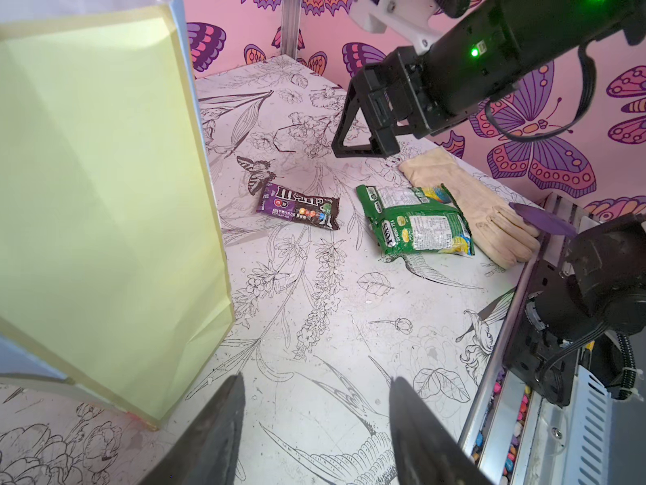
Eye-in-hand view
Question: Roughly how much farther back than the spot at column 226, row 144 is the spot at column 336, row 73? Give it in mm. Just the number.
Answer: 251

Question: Could you figure out which of the spot at column 11, row 34 and the spot at column 388, row 279 is farther away?
Answer: spot at column 388, row 279

Question: Give the depth of the spot at column 223, row 344 relative to the camera. Give it in mm. Just the number.
Answer: 293

Question: Which one is farther, camera-wise: the spot at column 303, row 359 or the spot at column 167, row 401?
Answer: spot at column 303, row 359

Question: What is the direct line distance between the spot at column 223, row 344 and the spot at column 303, row 359? Give it in mm. Just the number.
Answer: 88

